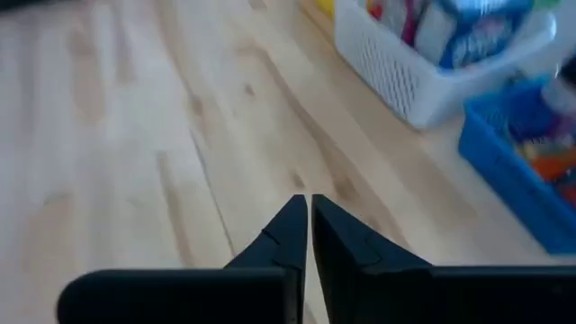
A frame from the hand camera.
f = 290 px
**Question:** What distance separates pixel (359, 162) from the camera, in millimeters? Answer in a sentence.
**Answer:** Seen from the camera, pixel (359, 162) lies at a depth of 304 mm.

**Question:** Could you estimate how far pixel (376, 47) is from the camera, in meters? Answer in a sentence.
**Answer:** From the viewpoint of this photo, pixel (376, 47) is 0.308 m away.

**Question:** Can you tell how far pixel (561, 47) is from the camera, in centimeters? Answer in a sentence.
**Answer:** The estimated depth of pixel (561, 47) from the camera is 36.6 cm.

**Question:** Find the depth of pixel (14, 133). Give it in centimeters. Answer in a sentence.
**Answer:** The camera is separated from pixel (14, 133) by 34.6 cm.

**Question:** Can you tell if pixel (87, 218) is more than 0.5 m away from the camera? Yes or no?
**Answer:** No

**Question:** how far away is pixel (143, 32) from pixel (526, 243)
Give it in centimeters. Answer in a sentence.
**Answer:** Going straight from pixel (526, 243) to pixel (143, 32) covers 54.3 cm.

